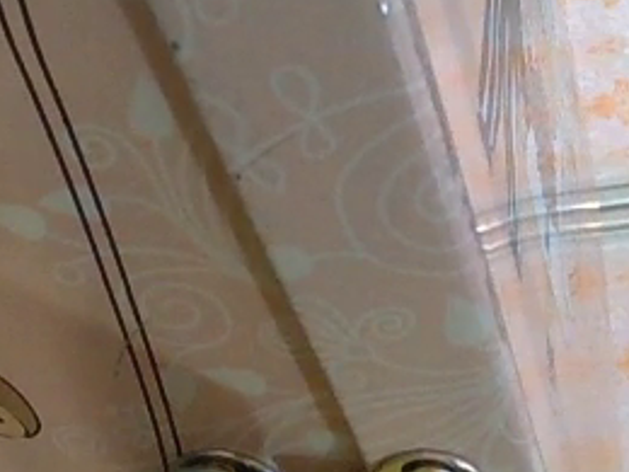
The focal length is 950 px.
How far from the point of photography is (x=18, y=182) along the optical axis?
72mm

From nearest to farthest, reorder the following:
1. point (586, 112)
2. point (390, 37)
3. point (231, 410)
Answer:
point (390, 37) < point (231, 410) < point (586, 112)

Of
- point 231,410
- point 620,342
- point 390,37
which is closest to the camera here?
point 390,37

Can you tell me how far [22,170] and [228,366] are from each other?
25 mm

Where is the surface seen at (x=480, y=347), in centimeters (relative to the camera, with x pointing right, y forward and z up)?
(1.3, 7.6, -0.9)

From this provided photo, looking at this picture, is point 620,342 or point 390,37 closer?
point 390,37

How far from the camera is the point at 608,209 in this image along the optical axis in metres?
0.804

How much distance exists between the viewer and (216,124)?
6.4 cm

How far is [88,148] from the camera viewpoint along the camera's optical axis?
0.225ft

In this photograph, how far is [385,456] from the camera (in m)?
0.085

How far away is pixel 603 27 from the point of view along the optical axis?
0.611m

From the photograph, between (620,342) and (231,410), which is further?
(620,342)

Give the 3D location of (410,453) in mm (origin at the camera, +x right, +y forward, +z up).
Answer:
(8, 84, -19)

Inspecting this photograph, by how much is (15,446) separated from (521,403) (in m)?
0.053

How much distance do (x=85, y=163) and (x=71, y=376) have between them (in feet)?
0.089

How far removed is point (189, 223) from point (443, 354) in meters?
0.023

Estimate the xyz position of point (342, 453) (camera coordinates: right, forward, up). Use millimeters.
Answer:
(2, 88, -20)

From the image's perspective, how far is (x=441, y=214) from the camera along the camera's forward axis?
0.068 m

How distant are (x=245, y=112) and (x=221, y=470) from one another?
4.1 centimetres

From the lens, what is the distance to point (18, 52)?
2.51 inches

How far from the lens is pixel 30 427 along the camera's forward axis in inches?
3.79

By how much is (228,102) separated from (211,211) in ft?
0.034
